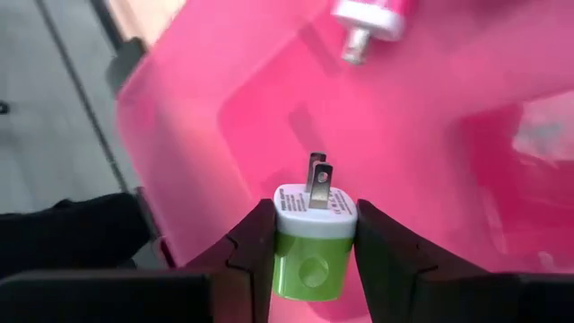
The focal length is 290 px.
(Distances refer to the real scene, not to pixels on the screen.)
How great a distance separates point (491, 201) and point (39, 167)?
283.0 cm

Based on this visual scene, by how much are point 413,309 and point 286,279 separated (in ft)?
0.14

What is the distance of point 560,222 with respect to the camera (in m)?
0.12

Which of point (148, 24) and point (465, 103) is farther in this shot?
point (148, 24)

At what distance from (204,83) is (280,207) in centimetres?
12.7

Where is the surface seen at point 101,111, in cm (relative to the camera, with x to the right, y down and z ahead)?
(-104.6, -28.9, 162.1)

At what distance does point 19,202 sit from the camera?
97.05 inches

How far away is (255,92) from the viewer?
0.20 m

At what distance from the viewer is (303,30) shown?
17.2 centimetres

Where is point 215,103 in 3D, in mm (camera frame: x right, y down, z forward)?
(-52, -43, 210)

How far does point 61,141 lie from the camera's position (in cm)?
192.7

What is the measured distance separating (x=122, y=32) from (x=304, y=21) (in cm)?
19.0

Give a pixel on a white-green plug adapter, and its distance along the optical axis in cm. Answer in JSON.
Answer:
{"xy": [313, 215], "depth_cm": 9.3}

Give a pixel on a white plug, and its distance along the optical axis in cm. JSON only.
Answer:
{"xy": [372, 18], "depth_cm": 12.5}

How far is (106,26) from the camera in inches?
10.76

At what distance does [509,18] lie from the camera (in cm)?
12.3

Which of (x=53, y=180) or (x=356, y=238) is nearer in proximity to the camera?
(x=356, y=238)

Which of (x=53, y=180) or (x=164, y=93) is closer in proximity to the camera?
(x=164, y=93)

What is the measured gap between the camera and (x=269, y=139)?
0.643 ft
